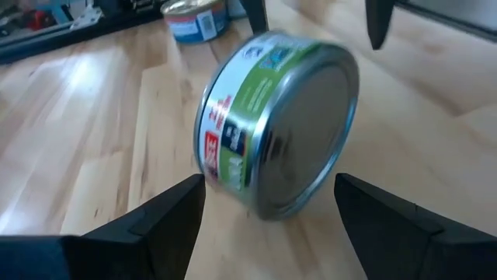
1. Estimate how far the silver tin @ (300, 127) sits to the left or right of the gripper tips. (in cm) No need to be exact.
right: 1
